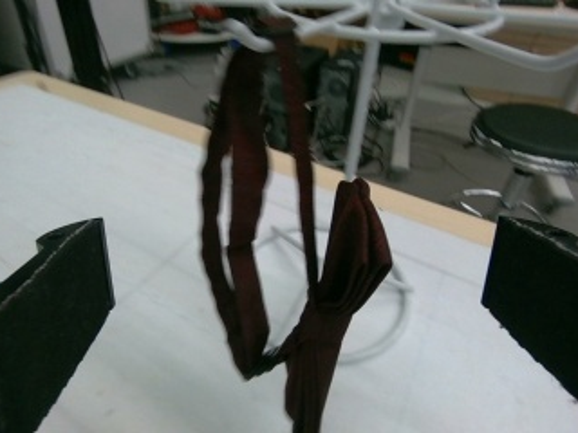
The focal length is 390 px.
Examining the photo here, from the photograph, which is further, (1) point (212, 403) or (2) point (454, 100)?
(2) point (454, 100)

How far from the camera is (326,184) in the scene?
0.425m

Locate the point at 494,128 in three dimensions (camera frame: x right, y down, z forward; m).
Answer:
(0.505, -0.218, 1.017)

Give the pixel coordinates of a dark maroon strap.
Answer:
(251,208)

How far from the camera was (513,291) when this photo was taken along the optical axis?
91 mm

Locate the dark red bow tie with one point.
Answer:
(322, 332)

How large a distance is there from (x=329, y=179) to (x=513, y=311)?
13.80 inches

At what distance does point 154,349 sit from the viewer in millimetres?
255

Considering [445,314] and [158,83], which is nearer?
[445,314]

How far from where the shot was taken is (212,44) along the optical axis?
2.741 metres

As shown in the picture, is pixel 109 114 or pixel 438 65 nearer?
pixel 109 114

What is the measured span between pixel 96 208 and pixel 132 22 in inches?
91.44

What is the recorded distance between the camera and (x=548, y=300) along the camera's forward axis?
0.083 m

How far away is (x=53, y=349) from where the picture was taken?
0.206 feet

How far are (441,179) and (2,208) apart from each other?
1614 millimetres

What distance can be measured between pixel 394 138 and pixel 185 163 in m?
1.592

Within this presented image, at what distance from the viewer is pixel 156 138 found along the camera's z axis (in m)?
0.467

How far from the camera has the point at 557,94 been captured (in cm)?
155.2

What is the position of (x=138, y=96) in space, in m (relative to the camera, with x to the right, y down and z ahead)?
(-0.837, -0.667, 2.106)
